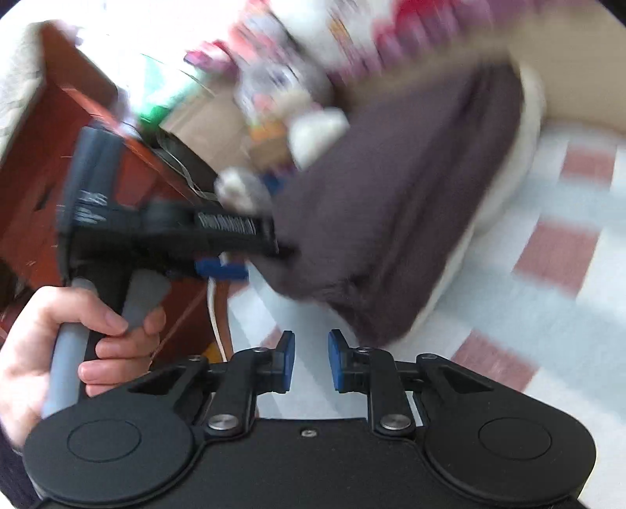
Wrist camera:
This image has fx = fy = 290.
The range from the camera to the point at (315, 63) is 512 millimeters.
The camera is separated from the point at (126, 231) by 132 millimeters.
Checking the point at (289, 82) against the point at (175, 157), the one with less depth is the point at (289, 82).
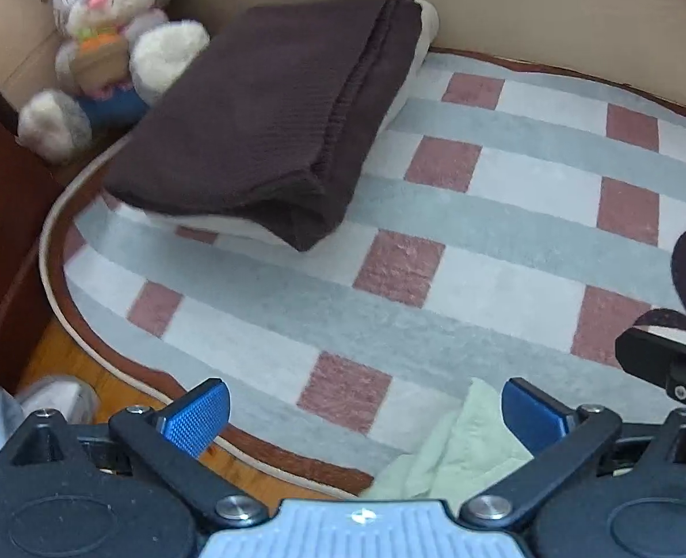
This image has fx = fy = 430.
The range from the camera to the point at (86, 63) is 484 millimeters.
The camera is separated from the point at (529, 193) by 404 millimeters.
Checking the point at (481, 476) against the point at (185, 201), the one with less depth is the point at (481, 476).
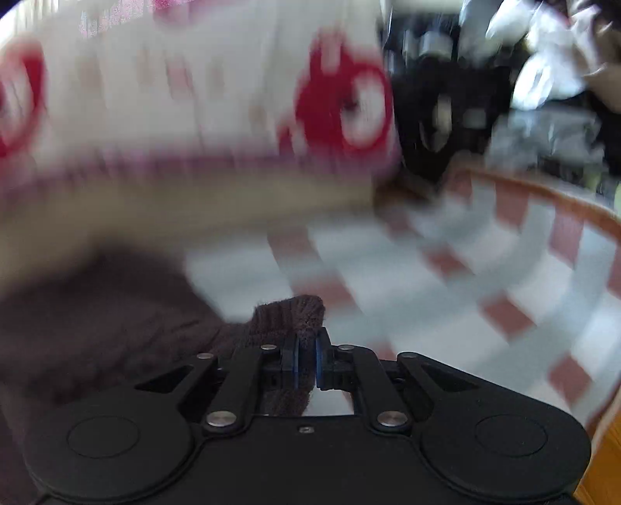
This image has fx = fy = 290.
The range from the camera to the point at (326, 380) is 92 millimeters.
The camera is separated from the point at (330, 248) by 449 millimeters.
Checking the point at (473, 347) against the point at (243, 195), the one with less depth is the point at (473, 347).
